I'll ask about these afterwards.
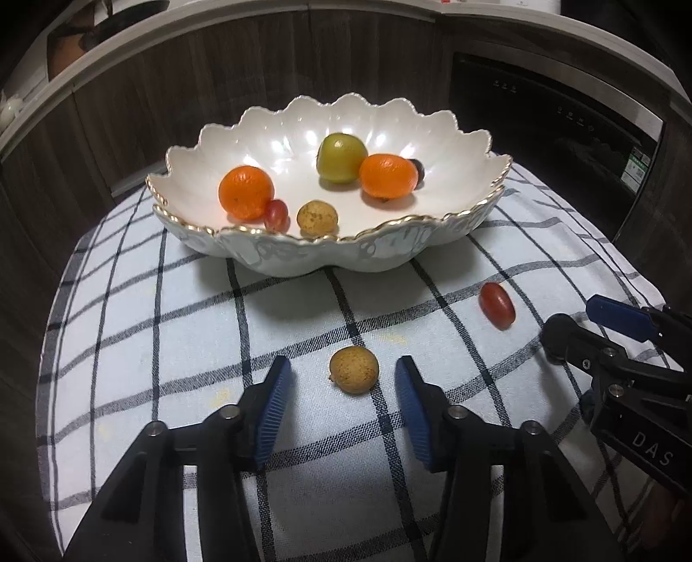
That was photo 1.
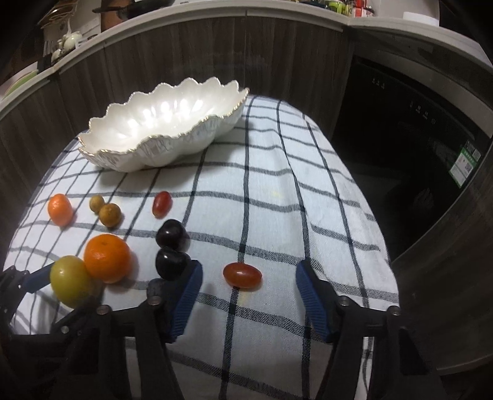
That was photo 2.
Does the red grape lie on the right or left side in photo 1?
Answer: Right.
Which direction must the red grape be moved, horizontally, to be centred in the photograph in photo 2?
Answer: Right.
